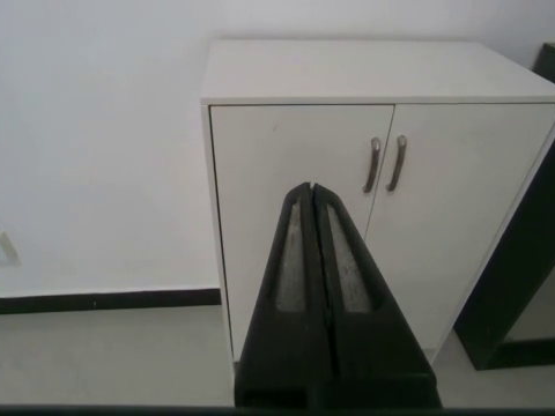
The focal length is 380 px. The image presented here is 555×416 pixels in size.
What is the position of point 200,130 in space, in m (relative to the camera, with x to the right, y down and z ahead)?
(-0.168, -0.171, 0.836)

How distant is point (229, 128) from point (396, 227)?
347 mm

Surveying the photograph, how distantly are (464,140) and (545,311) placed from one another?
23.36 inches

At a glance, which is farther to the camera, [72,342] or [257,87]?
[72,342]

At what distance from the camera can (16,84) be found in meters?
0.754

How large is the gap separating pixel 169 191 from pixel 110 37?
0.357 metres

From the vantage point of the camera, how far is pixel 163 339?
43.93 inches

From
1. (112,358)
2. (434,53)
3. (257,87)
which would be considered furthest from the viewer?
(112,358)

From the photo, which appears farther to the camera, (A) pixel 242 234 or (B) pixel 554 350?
(B) pixel 554 350

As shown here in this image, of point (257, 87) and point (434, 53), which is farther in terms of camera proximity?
point (434, 53)

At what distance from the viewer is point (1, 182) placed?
88.3 cm

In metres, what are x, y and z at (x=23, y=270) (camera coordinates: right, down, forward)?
(-0.709, 0.176, 1.063)

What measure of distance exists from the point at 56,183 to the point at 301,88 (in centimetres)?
67.6

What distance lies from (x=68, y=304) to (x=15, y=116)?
60.6 centimetres

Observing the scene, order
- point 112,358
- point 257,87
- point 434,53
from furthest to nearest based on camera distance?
point 112,358 → point 434,53 → point 257,87

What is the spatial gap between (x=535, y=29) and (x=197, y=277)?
3.371 feet

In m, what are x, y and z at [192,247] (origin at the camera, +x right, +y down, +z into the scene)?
(-0.236, 0.111, 1.063)

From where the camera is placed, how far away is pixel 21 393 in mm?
1007

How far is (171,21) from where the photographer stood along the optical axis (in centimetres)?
70.6

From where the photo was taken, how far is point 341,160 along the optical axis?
569mm

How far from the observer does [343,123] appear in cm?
53.0

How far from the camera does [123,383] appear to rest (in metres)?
1.030

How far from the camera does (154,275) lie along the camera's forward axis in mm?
1121
